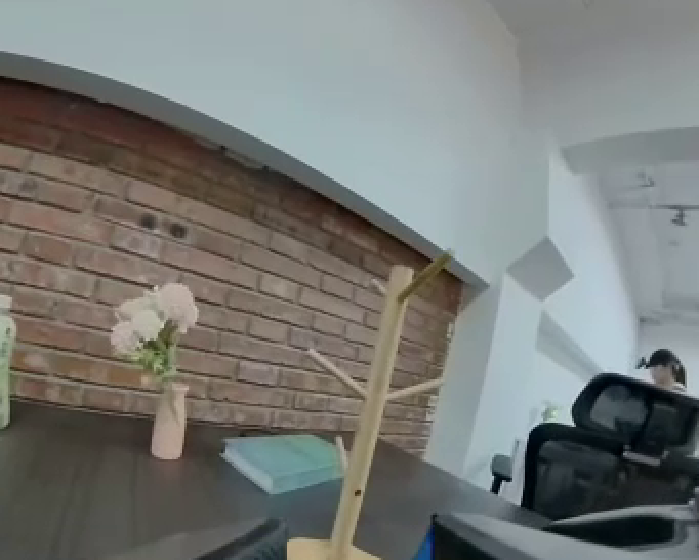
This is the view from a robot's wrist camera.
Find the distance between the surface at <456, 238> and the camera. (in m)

1.078 meters

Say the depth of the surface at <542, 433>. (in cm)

62.2 centimeters

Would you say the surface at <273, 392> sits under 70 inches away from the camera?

yes

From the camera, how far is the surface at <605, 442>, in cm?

51.7 centimeters

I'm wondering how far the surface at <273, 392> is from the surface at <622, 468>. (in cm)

91.1 centimeters

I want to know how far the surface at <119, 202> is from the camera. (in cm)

62.9 centimeters

